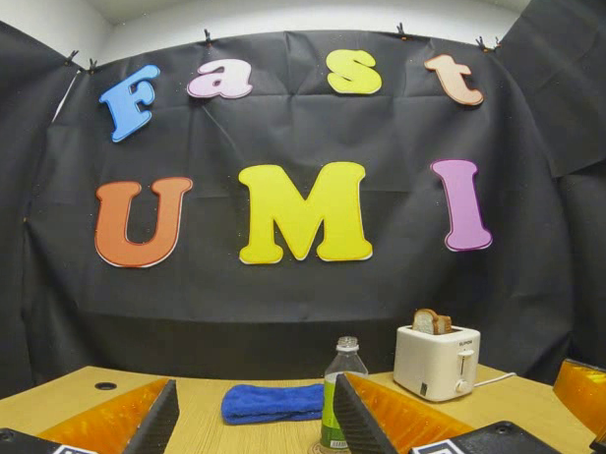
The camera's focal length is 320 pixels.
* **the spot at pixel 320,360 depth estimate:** 72cm.
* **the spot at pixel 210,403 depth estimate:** 53cm.
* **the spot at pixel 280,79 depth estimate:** 97cm.
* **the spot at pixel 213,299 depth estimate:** 74cm.
